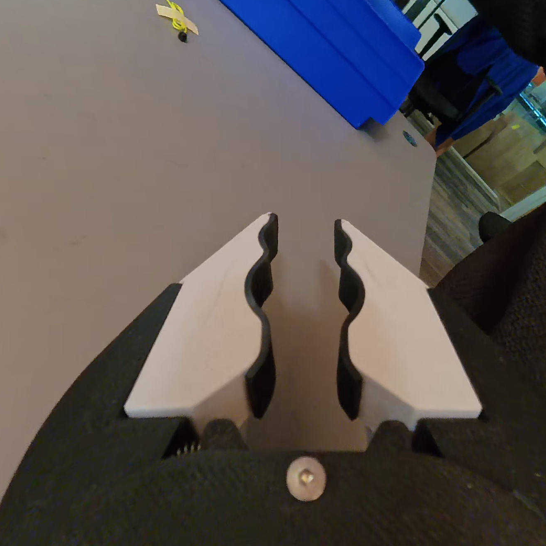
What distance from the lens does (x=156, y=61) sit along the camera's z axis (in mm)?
242

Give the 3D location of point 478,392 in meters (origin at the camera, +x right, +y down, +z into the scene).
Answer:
(0.042, 0.024, 0.064)

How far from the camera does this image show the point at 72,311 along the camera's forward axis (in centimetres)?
13.9

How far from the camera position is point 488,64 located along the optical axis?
1857 mm

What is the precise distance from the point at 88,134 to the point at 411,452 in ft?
0.660

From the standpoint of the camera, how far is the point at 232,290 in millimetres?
95

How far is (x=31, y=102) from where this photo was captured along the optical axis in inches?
6.80

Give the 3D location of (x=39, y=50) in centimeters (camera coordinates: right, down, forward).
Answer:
(-12.5, -12.2, 19.1)

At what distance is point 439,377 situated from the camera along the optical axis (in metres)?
0.067

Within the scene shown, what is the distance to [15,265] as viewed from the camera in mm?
137

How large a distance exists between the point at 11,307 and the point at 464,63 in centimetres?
261.3

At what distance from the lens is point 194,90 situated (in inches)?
9.84

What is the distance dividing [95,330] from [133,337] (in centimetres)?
6.7

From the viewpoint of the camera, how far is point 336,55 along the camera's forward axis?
1.122ft

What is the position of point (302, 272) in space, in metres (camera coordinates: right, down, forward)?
(0.022, -0.001, 0.219)

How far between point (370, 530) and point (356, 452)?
10 mm

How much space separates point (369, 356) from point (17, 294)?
12.7 cm
